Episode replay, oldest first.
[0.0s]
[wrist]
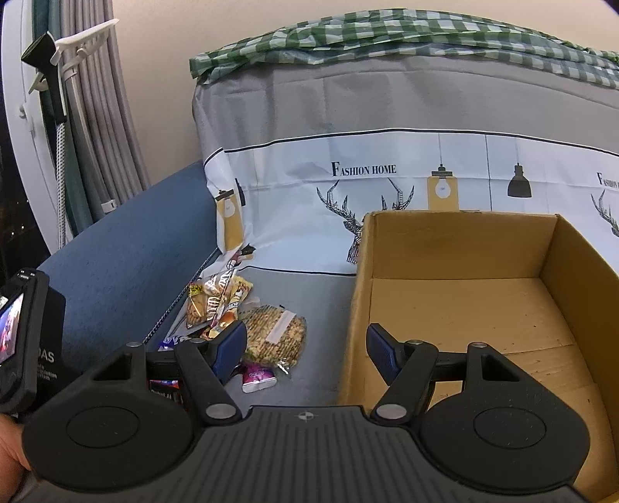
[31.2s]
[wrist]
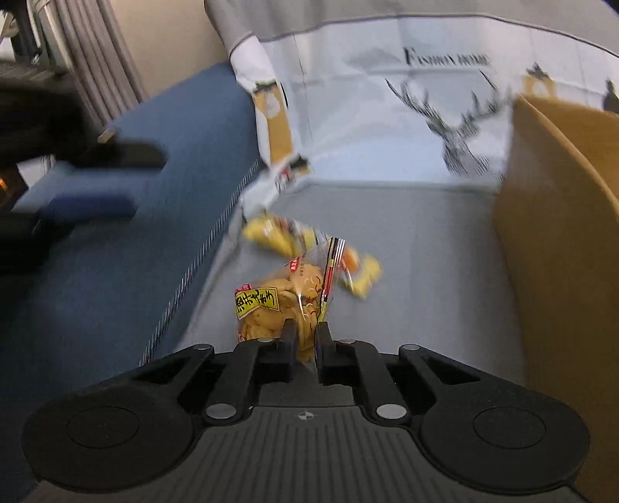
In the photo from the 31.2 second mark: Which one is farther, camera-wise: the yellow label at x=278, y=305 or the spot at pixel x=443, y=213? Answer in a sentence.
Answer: The spot at pixel x=443, y=213 lies farther out.
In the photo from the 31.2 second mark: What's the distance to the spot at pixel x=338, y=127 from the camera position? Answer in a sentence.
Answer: That's 0.399 m.
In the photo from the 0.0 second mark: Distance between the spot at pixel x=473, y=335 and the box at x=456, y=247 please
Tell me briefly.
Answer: Best guess: 0.115 m.
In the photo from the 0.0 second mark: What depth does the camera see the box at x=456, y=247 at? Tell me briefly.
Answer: Close to 0.338 m.
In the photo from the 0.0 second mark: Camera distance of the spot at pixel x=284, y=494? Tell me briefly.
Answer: Looks like 0.034 m.
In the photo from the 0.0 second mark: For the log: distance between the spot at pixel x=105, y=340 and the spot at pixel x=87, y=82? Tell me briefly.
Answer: Approximately 0.836 m.
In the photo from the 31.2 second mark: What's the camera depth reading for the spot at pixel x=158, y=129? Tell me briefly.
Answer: Estimated at 0.247 m.
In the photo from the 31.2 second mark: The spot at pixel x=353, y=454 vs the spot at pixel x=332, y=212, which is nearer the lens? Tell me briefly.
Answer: Should be the spot at pixel x=353, y=454.
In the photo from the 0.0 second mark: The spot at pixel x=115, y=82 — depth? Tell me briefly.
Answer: Maybe 0.678 m.
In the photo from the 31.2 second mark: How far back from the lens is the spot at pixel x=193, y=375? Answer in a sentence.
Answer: It's 0.071 m away.
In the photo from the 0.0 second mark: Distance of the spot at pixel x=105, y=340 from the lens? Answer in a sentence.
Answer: I'd estimate 0.267 m.
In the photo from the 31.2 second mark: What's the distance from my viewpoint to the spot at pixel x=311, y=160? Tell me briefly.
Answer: About 0.411 m from the camera.
